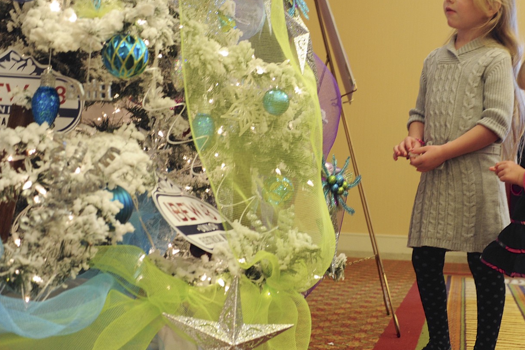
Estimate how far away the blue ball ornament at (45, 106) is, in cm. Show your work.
Edge pixels: (50, 86), (50, 126)
Physical size ≈ 7.4 cm
Apparent size = 126 - 86 = 40 px
Focal length ≈ 600 px
Distance from the camera = focal length * physical size / apparent size = 600 * 7.4 / 40 = 111.0 cm
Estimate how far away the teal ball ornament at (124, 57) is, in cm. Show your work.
Edge pixels: (101, 57), (148, 57)
Physical size ≈ 8.8 cm
Apparent size = 148 - 101 = 47 px
Distance from the camera = focal length * physical size / apparent size = 600 * 8.8 / 47 = 112.3 cm
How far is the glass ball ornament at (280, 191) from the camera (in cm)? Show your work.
Edge pixels: (264, 188), (293, 188)
Physical size ≈ 5.9 cm
Apparent size = 293 - 264 = 29 px
Distance from the camera = focal length * physical size / apparent size = 600 * 5.9 / 29 = 122.1 cm
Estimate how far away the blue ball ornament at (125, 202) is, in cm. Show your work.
Edge pixels: (117, 185), (125, 223)
Physical size ≈ 7.1 cm
Apparent size = sqrt((125 - 117)^2 + (223 - 185)^2) = 39 px
Distance from the camera = focal length * physical size / apparent size = 600 * 7.1 / 39 = 109.2 cm
